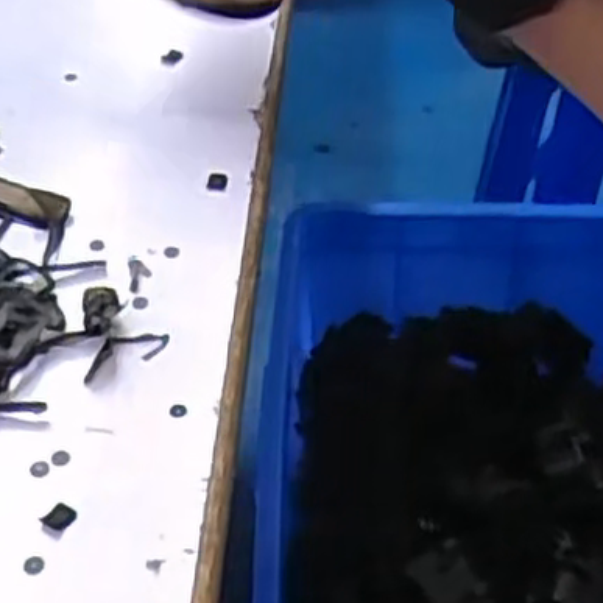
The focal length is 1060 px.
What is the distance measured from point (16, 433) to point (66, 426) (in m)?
0.013

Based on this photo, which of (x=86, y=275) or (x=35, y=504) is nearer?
(x=35, y=504)

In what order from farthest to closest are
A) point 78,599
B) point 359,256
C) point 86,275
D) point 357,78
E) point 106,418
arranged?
point 357,78 → point 359,256 → point 86,275 → point 106,418 → point 78,599

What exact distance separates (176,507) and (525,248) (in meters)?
0.767

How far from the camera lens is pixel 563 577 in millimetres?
868

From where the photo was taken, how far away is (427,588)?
2.781ft

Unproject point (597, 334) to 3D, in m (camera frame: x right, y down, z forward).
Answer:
(0.302, 0.033, 1.057)

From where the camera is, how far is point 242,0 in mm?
375

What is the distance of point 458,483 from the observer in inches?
37.85

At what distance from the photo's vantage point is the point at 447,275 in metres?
0.999

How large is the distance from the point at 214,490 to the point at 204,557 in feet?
0.066

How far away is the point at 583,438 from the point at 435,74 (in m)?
0.599

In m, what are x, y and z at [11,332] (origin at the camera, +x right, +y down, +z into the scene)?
(-0.083, 0.009, 0.311)

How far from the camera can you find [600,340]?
106.0cm

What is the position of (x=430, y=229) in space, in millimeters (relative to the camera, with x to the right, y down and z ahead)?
(122, -67, 985)

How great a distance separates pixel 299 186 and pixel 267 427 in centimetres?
65.9

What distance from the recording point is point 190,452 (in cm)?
28.7

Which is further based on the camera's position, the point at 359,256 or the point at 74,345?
the point at 359,256

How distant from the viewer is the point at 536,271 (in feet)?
3.315

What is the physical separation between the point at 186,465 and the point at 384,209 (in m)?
0.708

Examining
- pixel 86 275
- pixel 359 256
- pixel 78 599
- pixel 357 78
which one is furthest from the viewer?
pixel 357 78

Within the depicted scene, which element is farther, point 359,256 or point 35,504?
point 359,256

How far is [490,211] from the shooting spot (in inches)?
38.28
